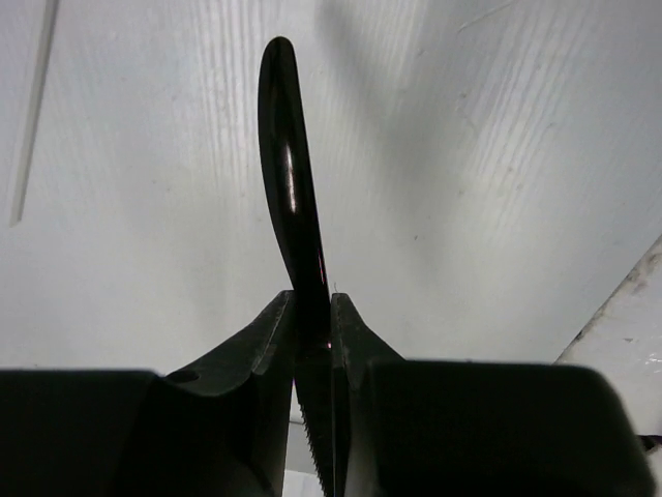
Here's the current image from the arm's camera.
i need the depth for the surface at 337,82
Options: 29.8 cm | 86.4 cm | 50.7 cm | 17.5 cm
17.5 cm
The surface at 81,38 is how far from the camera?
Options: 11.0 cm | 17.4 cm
17.4 cm
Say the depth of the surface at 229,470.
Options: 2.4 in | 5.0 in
2.4 in
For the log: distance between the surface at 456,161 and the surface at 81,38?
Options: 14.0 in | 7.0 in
7.0 in
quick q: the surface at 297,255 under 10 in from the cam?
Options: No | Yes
Yes
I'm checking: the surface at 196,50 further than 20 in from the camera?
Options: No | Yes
No
